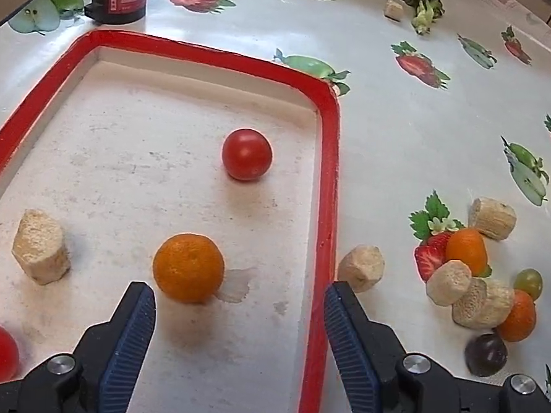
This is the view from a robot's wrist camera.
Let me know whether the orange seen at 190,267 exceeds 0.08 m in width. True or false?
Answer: False
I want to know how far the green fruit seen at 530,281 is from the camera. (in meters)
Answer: It's roughly 0.216 m from the lens.
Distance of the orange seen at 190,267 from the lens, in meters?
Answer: Around 0.175 m.
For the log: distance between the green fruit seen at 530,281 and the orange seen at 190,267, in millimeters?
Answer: The distance is about 245 mm.
